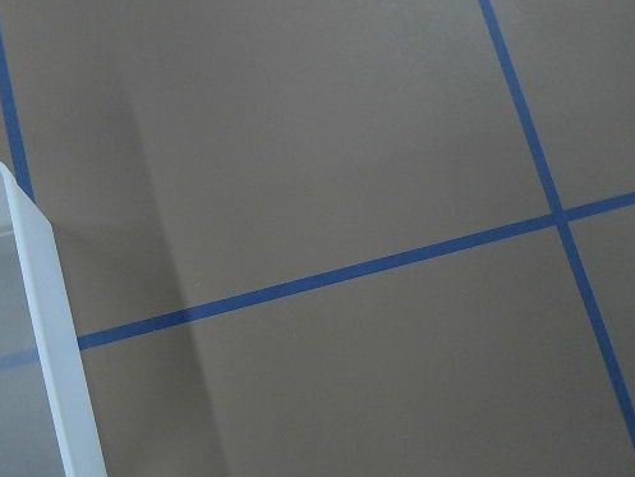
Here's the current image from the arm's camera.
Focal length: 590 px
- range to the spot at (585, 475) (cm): 44.7
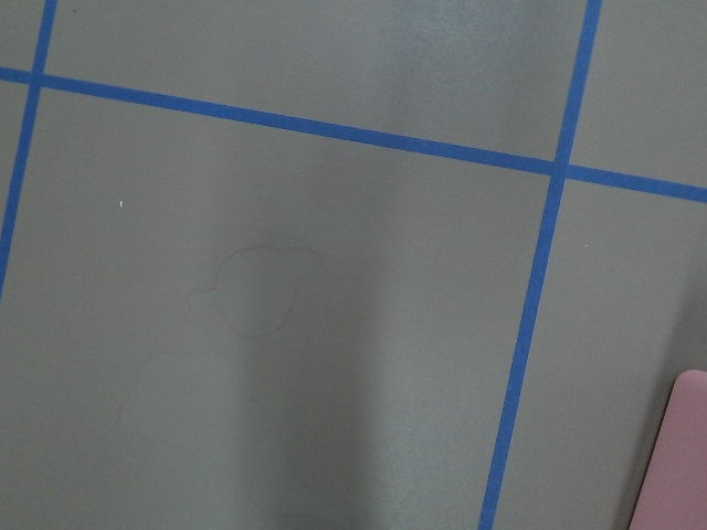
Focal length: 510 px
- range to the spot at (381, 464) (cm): 37.1
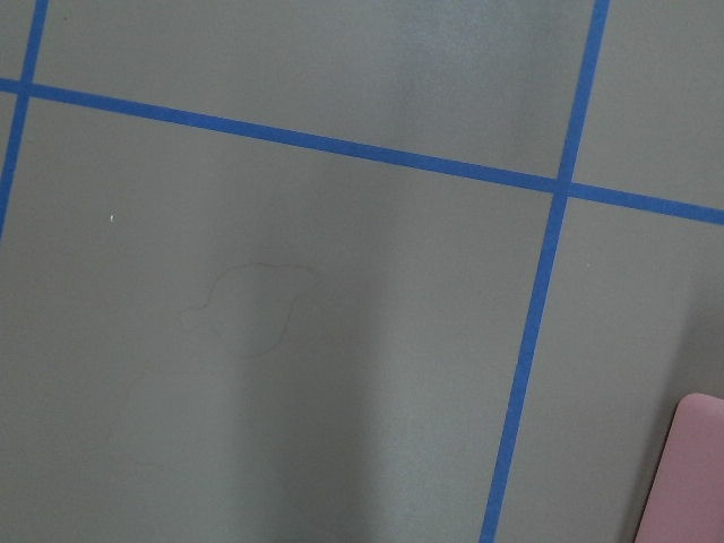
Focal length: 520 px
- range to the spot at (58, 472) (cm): 38.9
